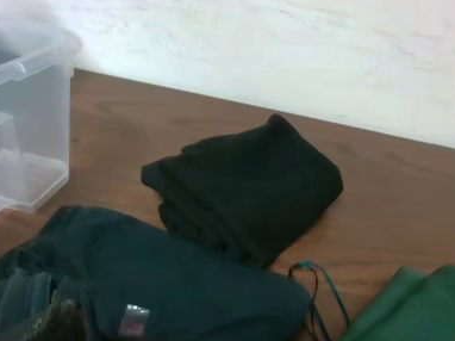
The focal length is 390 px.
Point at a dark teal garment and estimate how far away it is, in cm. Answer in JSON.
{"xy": [220, 326], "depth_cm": 23.2}
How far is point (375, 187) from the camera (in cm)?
48.6
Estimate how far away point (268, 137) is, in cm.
39.7
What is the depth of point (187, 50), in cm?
58.5
